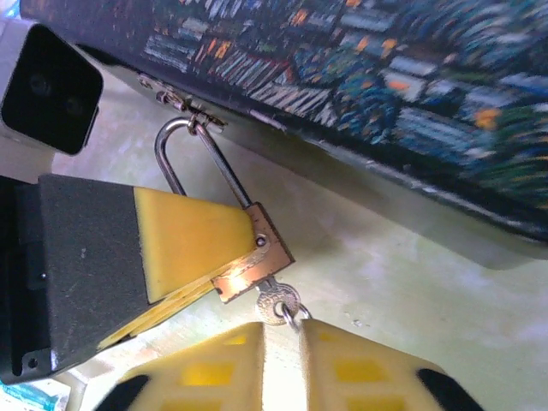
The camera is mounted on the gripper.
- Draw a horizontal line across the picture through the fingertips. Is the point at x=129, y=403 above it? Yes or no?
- No
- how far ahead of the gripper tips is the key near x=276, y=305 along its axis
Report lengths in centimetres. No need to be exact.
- About 2 centimetres
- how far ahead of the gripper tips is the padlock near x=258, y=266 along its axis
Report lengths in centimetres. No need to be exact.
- About 3 centimetres
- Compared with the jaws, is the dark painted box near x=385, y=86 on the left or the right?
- Right
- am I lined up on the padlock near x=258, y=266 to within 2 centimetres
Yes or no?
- Yes
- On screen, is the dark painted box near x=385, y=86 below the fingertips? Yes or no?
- No
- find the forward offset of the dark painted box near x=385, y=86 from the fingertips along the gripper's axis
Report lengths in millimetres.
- About 7 millimetres
